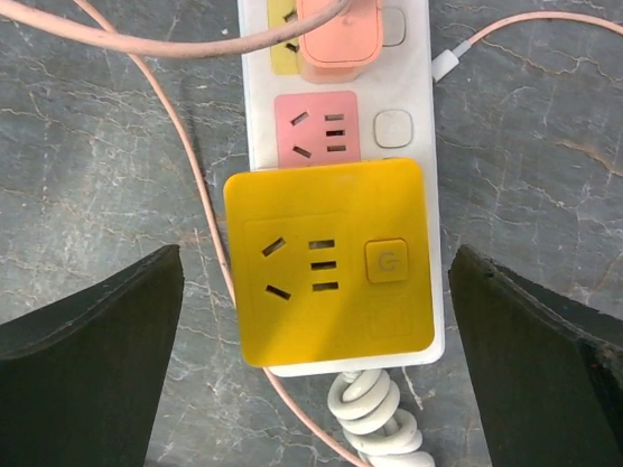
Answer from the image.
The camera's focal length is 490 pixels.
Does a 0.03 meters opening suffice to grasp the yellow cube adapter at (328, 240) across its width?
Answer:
no
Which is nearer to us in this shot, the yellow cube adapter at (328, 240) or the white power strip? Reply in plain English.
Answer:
Of the two, the yellow cube adapter at (328, 240) and the white power strip, the one nearest the camera is the yellow cube adapter.
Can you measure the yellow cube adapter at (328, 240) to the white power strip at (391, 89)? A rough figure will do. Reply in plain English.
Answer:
In the real scene, the yellow cube adapter at (328, 240) and the white power strip at (391, 89) are separated by 0.08 meters, point to point.
